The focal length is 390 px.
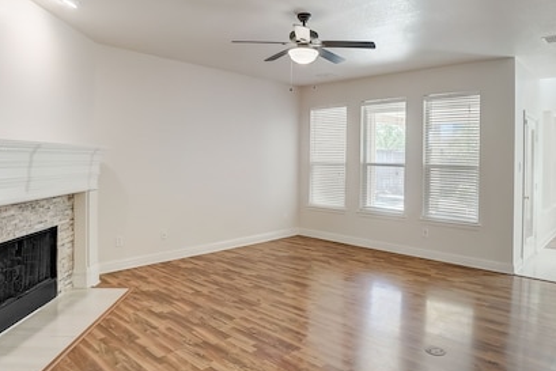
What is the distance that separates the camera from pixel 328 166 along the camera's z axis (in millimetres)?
7322

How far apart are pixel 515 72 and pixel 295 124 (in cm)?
378

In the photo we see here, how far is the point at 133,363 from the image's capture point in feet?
9.77

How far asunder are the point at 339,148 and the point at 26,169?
5.03m

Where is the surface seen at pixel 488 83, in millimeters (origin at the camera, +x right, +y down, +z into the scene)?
(2901, -1409, 5253)

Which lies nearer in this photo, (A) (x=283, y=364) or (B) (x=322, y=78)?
(A) (x=283, y=364)

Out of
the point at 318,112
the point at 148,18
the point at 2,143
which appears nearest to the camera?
the point at 2,143

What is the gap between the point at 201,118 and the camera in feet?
19.7

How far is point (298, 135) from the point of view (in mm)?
7616

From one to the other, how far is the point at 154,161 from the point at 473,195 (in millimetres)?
4509

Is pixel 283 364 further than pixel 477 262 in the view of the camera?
No

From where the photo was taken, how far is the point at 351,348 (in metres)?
3.18

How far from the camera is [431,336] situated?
3.39m

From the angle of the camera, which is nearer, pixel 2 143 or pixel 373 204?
pixel 2 143

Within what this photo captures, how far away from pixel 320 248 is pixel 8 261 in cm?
439

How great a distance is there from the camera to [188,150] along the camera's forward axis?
5.87 metres

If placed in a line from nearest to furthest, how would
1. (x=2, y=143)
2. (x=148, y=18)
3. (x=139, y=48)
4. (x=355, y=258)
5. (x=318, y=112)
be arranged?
(x=2, y=143)
(x=148, y=18)
(x=139, y=48)
(x=355, y=258)
(x=318, y=112)

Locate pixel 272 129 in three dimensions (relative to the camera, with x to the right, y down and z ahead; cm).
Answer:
(-9, -103, 710)

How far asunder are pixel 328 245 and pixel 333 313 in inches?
119

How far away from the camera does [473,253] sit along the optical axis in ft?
18.1

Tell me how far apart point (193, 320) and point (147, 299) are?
768mm

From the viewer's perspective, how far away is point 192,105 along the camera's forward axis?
19.2ft

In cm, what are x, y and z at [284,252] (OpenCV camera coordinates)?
(12, 104, 637)
